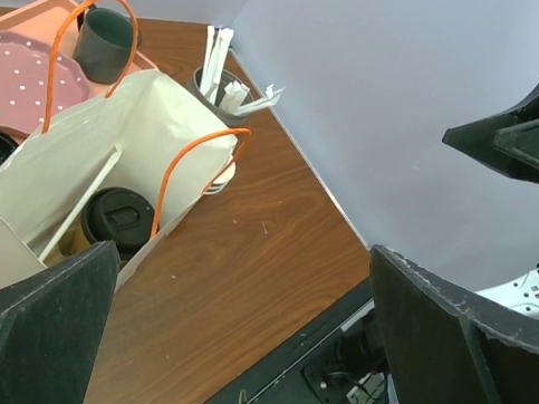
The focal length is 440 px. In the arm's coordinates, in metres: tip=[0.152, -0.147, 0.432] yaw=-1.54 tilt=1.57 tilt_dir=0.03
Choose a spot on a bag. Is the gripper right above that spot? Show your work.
Bag: pixel (59, 190)
Spot straight below the gripper: below the picture
Offset right in the picture ≈ -0.056 m
Offset up in the picture ≈ 0.215 m
Picture right, in the arm's axes = (cos(yaw), sin(yaw)) = (cos(-1.54), sin(-1.54)) = (0.031, -1.000)
Picture up, in the arm's axes = (-sin(yaw), cos(yaw)) = (1.000, 0.031)
Move = offset right · picture right + offset up · picture up = -0.056 · (0.031, -1.000) + 0.215 · (1.000, 0.031) = (0.213, 0.063) m
New position = tip + move = (0.152, -0.147) + (0.213, 0.063) = (0.365, -0.084) m
Distance to move = √(0.213² + 0.063²) = 0.222 m
Lined up (within 0.02 m)? 0.222 ≥ 0.02, so no
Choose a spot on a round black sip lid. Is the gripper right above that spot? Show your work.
Round black sip lid: pixel (116, 217)
Spot straight below the gripper: below the picture
Offset right in the picture ≈ 0.008 m
Offset up in the picture ≈ 0.210 m
Picture right, in the arm's axes = (cos(yaw), sin(yaw)) = (cos(-1.54), sin(-1.54)) = (0.031, -1.000)
Picture up, in the arm's axes = (-sin(yaw), cos(yaw)) = (1.000, 0.031)
Move = offset right · picture right + offset up · picture up = 0.008 · (0.031, -1.000) + 0.210 · (1.000, 0.031) = (0.210, -0.001) m
New position = tip + move = (0.152, -0.147) + (0.210, -0.001) = (0.362, -0.148) m
Distance to move = √(0.210² + (-0.001)²) = 0.210 m
Lined up (within 0.02 m)? 0.210 ≥ 0.02, so no
